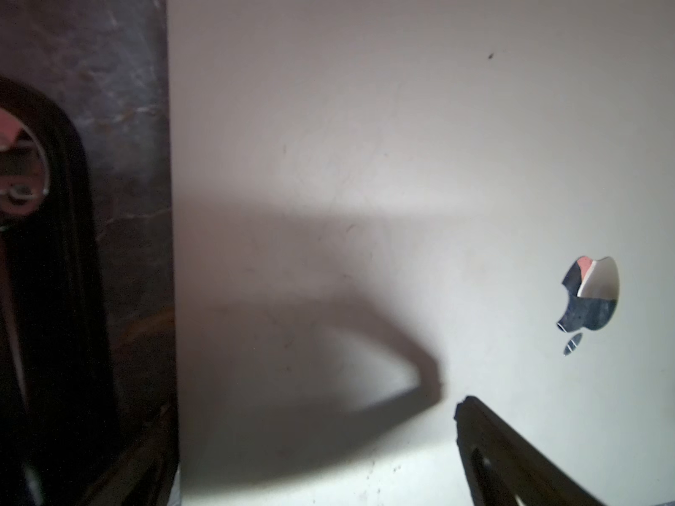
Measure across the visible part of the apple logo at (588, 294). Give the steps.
Actual size ~ 2.6 cm
Opposite edges: (585, 327), (593, 260)
Apparent size = sqrt((593 - 585)**2 + (327 - 260)**2) = 67 px
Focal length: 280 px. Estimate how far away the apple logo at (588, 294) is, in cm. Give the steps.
Depth = focal length * actual size / apparent size = 280 * 2.6 / 67 = 10.9 cm
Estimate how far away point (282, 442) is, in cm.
9.8
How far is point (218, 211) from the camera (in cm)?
8.0
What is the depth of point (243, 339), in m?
0.089
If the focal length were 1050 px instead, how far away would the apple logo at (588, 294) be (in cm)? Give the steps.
Depth = focal length * actual size / apparent size = 1050 * 2.6 / 67 = 40.7 cm
